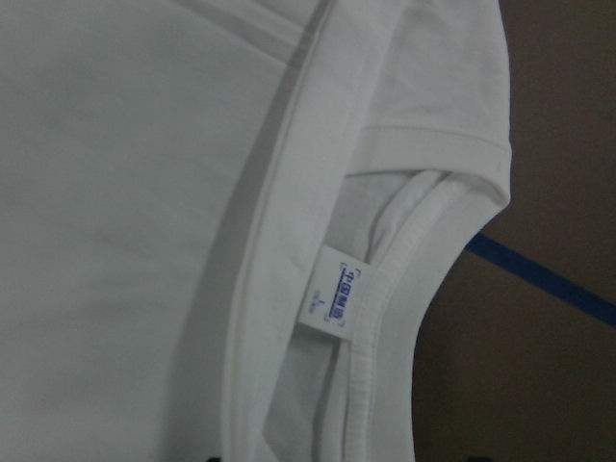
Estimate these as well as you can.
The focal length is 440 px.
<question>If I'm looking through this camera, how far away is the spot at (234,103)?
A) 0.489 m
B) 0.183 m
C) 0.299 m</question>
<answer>B) 0.183 m</answer>
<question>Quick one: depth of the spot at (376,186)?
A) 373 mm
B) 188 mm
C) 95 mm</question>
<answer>B) 188 mm</answer>
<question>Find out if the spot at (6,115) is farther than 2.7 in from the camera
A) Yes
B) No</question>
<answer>A) Yes</answer>
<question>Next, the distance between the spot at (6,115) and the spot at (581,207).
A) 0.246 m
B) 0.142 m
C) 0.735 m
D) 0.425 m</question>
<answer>A) 0.246 m</answer>
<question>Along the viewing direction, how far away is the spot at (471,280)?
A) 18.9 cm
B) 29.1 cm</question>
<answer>A) 18.9 cm</answer>
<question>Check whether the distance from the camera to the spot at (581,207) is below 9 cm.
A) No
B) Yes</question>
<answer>A) No</answer>
